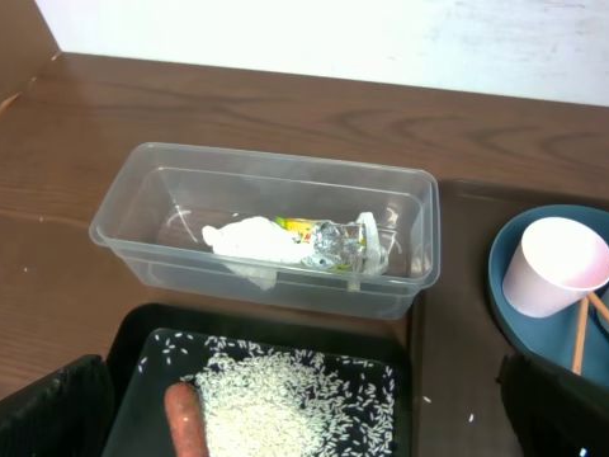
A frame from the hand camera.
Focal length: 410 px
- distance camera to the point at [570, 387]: 74 millimeters
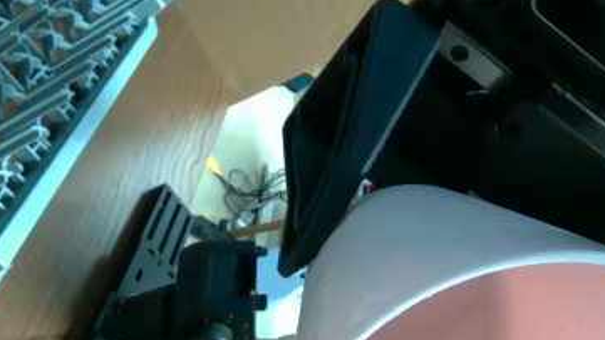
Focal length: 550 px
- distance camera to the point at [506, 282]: 132 millimeters
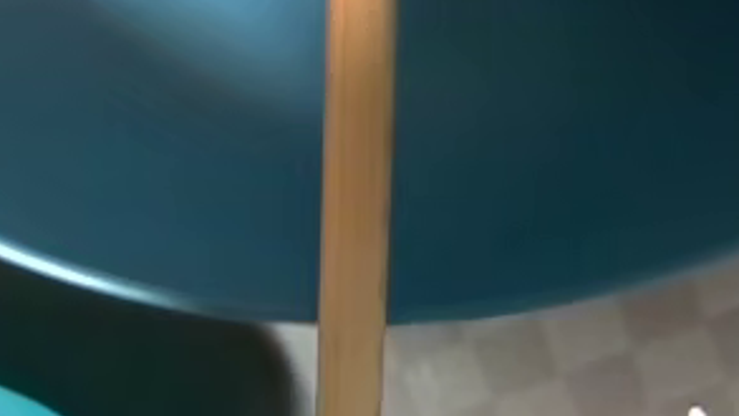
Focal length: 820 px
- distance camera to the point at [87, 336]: 140 millimeters
